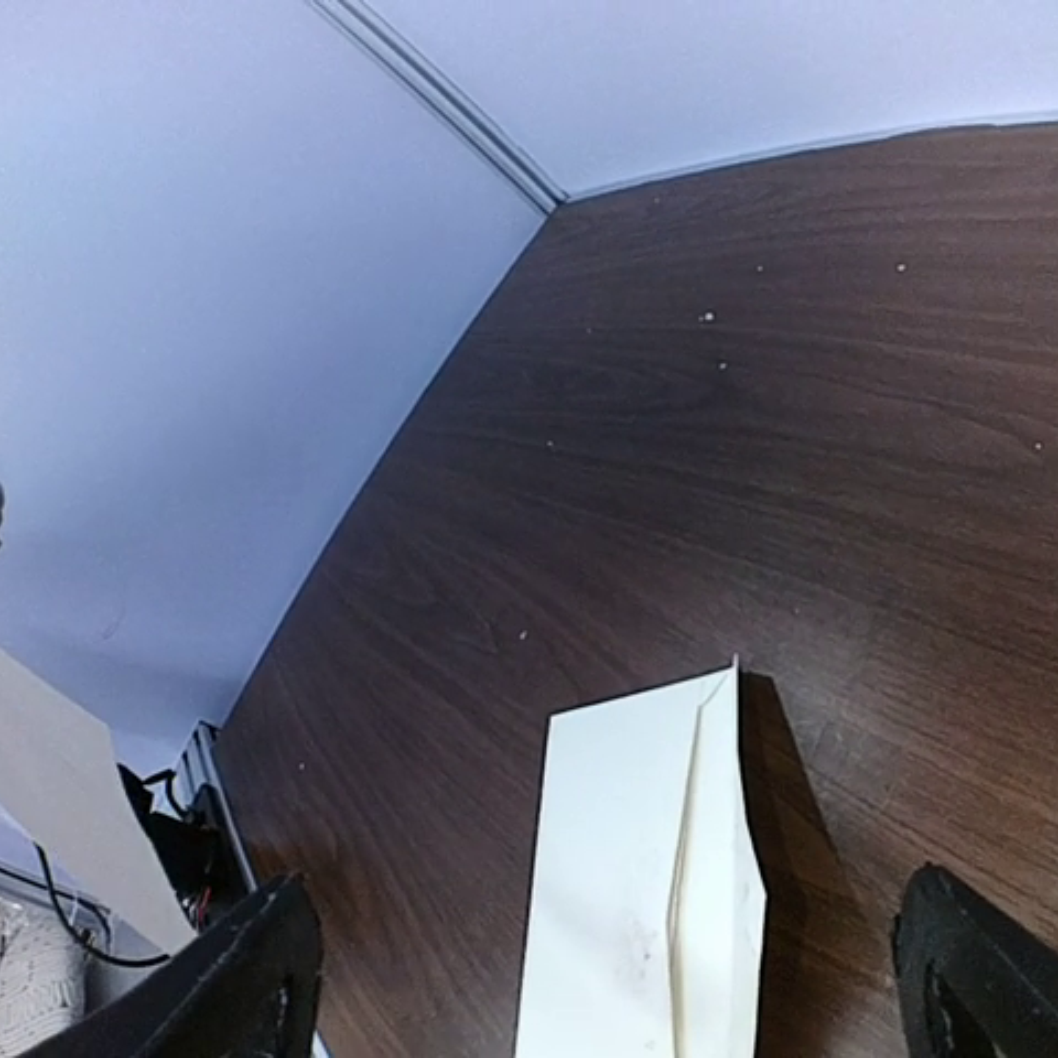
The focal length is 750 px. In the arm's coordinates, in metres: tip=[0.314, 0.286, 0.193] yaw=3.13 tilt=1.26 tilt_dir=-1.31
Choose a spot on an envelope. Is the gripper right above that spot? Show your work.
Envelope: pixel (640, 880)
Going straight down, the gripper lands at: (960, 976)
Offset right in the image: about -0.126 m
Offset up in the image: about 0.066 m
Image right, in the arm's axes = (cos(yaw), sin(yaw)) = (cos(3.13), sin(3.13)) = (-1.000, 0.012)
Image up, in the arm's axes = (-sin(yaw), cos(yaw)) = (-0.012, -1.000)
Move = offset right * image right + offset up * image up = -0.126 * (-1.000, 0.012) + 0.066 * (-0.012, -1.000) = (0.125, -0.068) m
New position = tip + move = (0.314, 0.286) + (0.125, -0.068) = (0.439, 0.218) m
Length of the move = sqrt(0.125^2 + (-0.068)^2) = 0.142 m
Lined up (within 0.02 m)? 0.142 >= 0.02, so no
